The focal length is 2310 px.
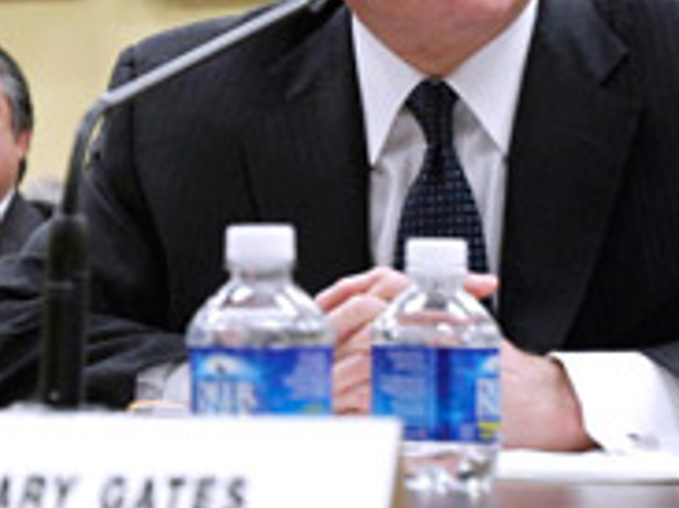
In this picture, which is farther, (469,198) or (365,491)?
(469,198)

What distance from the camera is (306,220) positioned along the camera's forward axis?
2.18m

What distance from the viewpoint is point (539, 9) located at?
2264 mm

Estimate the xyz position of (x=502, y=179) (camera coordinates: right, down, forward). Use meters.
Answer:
(0.15, -0.07, 2.16)

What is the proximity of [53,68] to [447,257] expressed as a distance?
19.7 ft

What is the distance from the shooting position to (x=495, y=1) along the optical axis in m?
2.16

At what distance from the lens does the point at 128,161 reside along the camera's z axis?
2.28m

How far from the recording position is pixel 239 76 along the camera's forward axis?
2.30 metres

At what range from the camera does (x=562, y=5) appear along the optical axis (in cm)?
226

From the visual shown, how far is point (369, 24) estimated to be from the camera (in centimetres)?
225

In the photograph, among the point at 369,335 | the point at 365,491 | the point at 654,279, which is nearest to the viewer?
the point at 365,491

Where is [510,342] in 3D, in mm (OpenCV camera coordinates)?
(147, 77, 2034)

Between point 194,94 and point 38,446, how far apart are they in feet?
3.94

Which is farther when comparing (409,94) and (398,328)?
(409,94)

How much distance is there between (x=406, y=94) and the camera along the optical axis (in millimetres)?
2210

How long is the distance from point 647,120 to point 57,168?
17.5 feet

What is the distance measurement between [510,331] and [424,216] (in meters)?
0.14

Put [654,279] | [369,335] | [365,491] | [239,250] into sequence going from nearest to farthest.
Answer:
[365,491], [239,250], [369,335], [654,279]

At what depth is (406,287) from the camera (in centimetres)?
177

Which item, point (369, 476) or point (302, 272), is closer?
point (369, 476)

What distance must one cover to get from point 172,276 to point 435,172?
274mm

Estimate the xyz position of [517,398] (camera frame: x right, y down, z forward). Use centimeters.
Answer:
(14, 11, 186)

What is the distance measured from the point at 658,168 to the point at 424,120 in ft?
0.73
